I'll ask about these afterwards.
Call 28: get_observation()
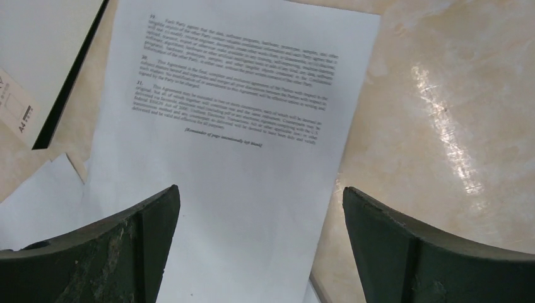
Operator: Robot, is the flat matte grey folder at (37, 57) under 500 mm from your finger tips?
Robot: Yes
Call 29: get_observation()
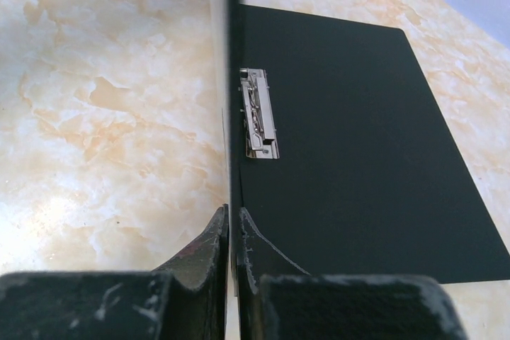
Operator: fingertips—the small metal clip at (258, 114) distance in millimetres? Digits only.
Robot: 153
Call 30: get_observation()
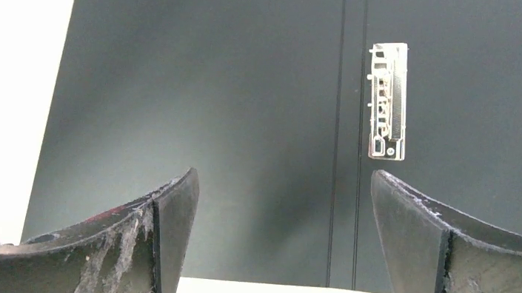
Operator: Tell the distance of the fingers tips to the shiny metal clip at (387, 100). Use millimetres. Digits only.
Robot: 147
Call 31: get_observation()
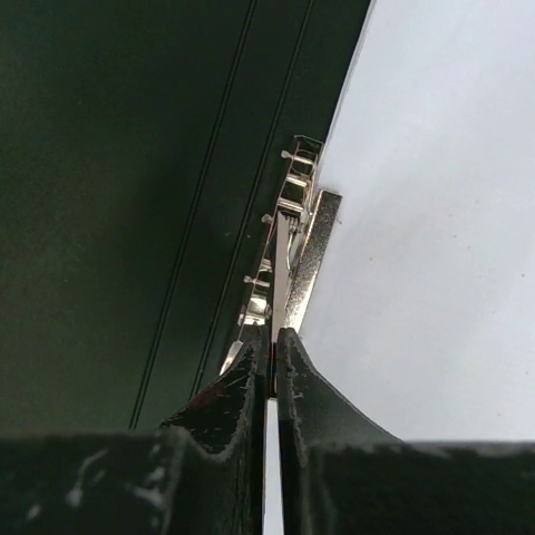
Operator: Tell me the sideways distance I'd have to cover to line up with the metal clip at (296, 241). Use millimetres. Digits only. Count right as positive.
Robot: 8
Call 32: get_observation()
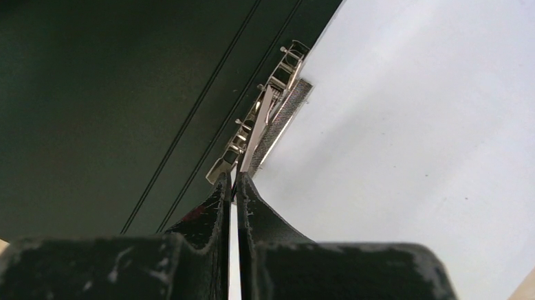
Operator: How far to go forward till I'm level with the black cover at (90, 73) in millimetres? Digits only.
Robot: 59
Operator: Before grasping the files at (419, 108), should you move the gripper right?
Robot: Yes
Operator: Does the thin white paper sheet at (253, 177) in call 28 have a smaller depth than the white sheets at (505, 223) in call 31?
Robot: No
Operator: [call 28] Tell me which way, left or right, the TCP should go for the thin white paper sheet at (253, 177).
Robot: left
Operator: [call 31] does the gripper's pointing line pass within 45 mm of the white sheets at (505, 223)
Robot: No
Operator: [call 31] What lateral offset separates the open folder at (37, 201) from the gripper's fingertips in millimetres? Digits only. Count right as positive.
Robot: -80
